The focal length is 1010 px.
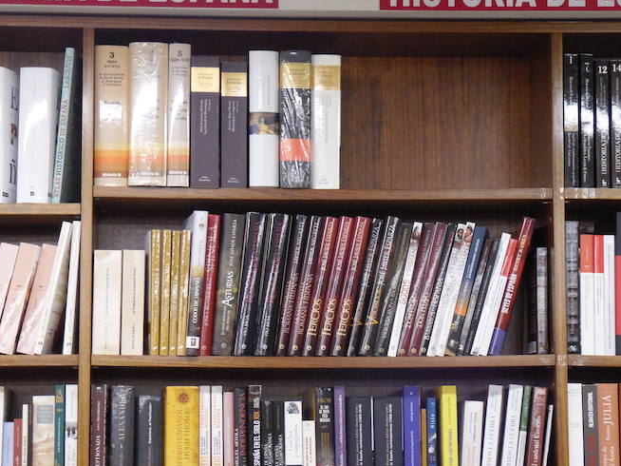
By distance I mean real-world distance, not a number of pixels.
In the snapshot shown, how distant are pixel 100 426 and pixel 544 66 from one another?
4.42 feet

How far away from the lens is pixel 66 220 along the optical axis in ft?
7.87

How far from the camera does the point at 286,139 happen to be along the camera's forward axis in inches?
91.4

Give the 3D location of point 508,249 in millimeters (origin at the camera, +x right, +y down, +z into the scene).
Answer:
(465, 39, 2368)

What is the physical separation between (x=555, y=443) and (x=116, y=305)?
3.44 feet

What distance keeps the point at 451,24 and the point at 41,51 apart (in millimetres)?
1030

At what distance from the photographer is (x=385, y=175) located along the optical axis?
2595 millimetres

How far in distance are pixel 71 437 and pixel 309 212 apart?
783 millimetres

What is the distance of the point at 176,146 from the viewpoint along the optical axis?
2.33 meters

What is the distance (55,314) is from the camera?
2.30 m

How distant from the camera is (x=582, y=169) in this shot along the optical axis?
2.37 m

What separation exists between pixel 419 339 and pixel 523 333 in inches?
14.1

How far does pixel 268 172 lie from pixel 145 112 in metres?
0.31

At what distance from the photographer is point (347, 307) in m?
2.32

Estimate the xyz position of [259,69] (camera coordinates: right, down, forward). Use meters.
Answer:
(-0.12, -0.38, 2.36)

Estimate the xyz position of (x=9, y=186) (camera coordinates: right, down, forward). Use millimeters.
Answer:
(-692, -106, 2339)

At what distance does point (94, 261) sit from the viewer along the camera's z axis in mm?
2307

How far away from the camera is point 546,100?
243 centimetres
